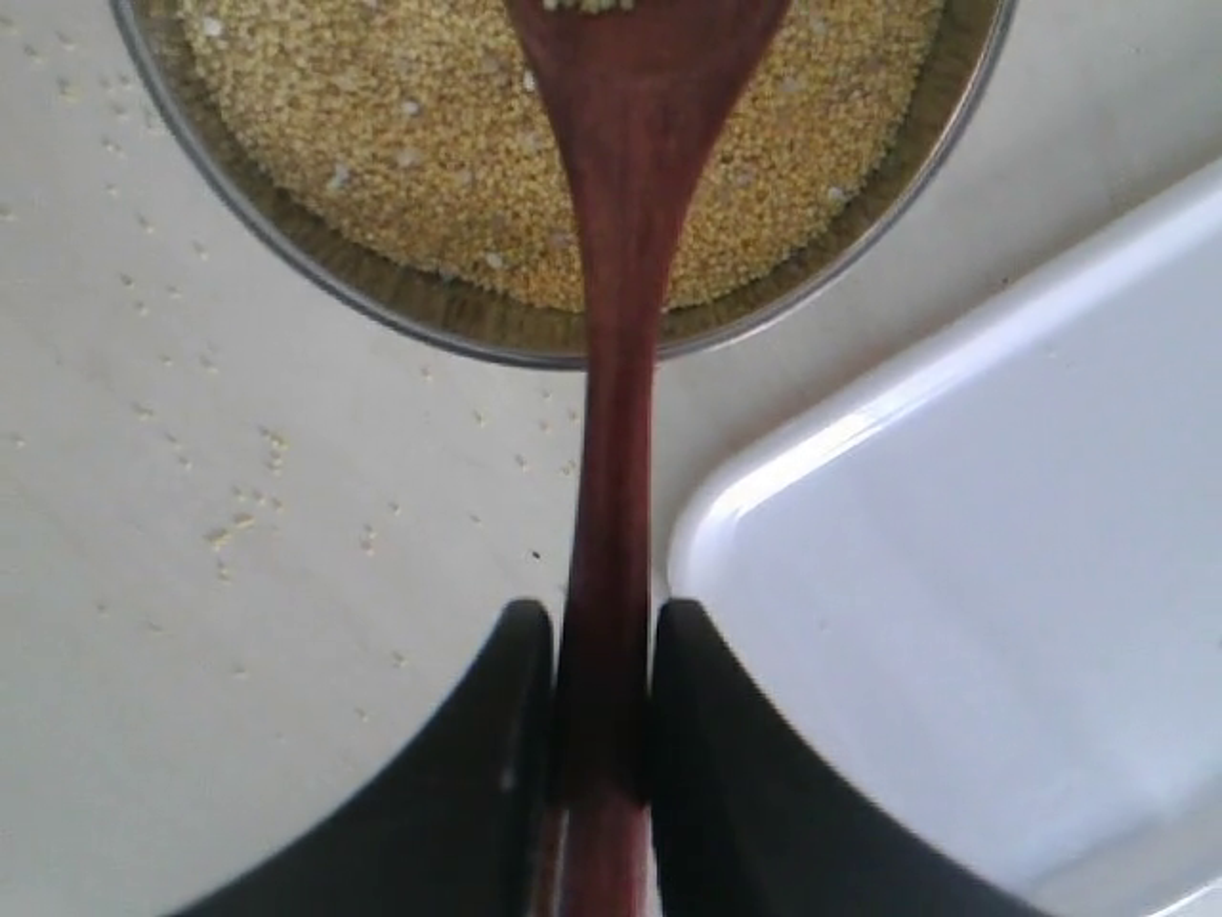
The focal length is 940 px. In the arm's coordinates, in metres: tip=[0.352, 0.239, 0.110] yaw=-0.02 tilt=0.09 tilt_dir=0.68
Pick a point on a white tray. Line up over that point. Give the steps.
White tray: pixel (961, 568)
Spot straight below the gripper: (602, 668)
Error right in the image ≈ 0.106 m
Error up in the image ≈ -0.044 m (measured in the arm's xy plane; from this camera angle, the point appears above the landing spot)
Image right, in the arm's axes = (cos(yaw), sin(yaw)) = (cos(-0.02), sin(-0.02)) = (1.000, -0.020)
Image up, in the arm's axes = (-sin(yaw), cos(yaw)) = (0.020, 1.000)
Move = error right · image right + error up · image up = 0.106 · (1.000, -0.020) + (-0.044) · (0.020, 1.000) = (0.105, -0.046) m
Goal = tip + move = (0.352, 0.239) + (0.105, -0.046) = (0.457, 0.193) m
Length of the move = √(0.105² + (-0.046)²) = 0.115 m
Lined up to begin with (within 0.02 m)? 0.115 ≥ 0.02, so no
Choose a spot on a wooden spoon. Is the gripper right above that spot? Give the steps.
Wooden spoon: pixel (642, 85)
Spot straight below the gripper: (602, 668)
Error right in the image ≈ 0.005 m
Error up in the image ≈ 0.070 m
Image right, in the arm's axes = (cos(yaw), sin(yaw)) = (cos(-0.02), sin(-0.02)) = (1.000, -0.020)
Image up, in the arm's axes = (-sin(yaw), cos(yaw)) = (0.020, 1.000)
Move = error right · image right + error up · image up = 0.005 · (1.000, -0.020) + 0.070 · (0.020, 1.000) = (0.006, 0.070) m
Goal = tip + move = (0.352, 0.239) + (0.006, 0.070) = (0.358, 0.309) m
Length of the move = √(0.006² + 0.070²) = 0.070 m
Lined up (within 0.02 m)? 0.070 ≥ 0.02, so no
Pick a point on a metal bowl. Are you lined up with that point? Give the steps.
Metal bowl: pixel (455, 316)
Spot straight below the gripper: (602, 668)
Error right in the image ≈ -0.022 m
Error up in the image ≈ 0.034 m
Image right, in the arm's axes = (cos(yaw), sin(yaw)) = (cos(-0.02), sin(-0.02)) = (1.000, -0.020)
Image up, in the arm's axes = (-sin(yaw), cos(yaw)) = (0.020, 1.000)
Move = error right · image right + error up · image up = -0.022 · (1.000, -0.020) + 0.034 · (0.020, 1.000) = (-0.021, 0.034) m
Goal = tip + move = (0.352, 0.239) + (-0.021, 0.034) = (0.331, 0.273) m
Length of the move = √((-0.021)² + 0.034²) = 0.040 m
Lined up (within 0.02 m)? 0.040 ≥ 0.02, so no
